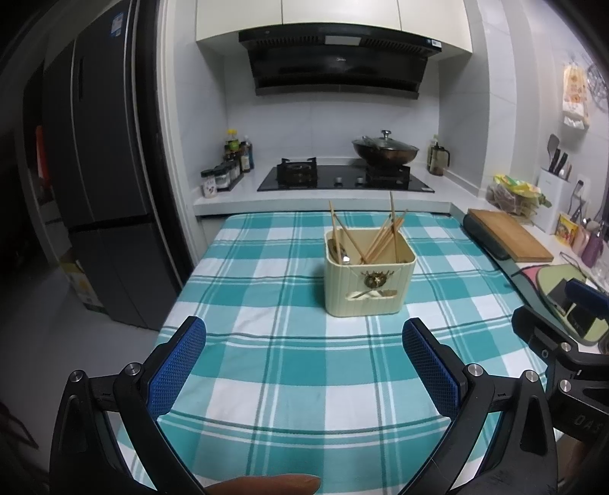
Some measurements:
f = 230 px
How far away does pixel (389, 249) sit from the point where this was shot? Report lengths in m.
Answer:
0.461 meters
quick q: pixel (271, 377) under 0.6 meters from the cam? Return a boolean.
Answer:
true
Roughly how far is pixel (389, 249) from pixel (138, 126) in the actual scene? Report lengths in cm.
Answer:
88.9 centimeters
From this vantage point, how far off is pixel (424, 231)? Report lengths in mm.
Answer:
707 millimeters
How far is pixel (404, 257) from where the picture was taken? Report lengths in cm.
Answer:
42.9 centimeters
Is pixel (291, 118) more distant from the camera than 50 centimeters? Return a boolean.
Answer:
true
